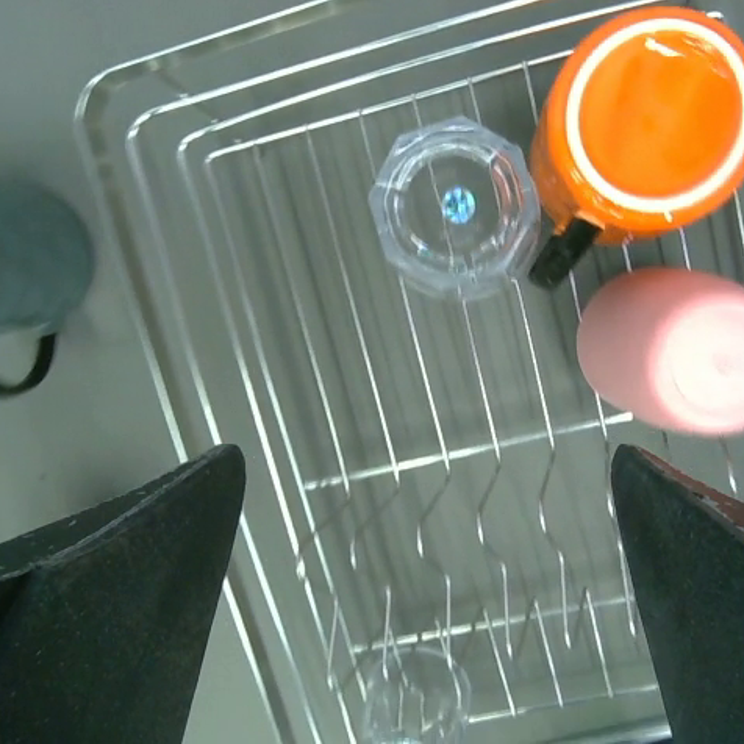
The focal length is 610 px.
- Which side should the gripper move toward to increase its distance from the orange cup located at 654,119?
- left
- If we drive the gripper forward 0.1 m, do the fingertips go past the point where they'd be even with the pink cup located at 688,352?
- yes
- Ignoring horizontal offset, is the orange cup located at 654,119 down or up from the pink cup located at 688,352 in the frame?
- up
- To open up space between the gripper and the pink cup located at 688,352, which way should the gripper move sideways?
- left
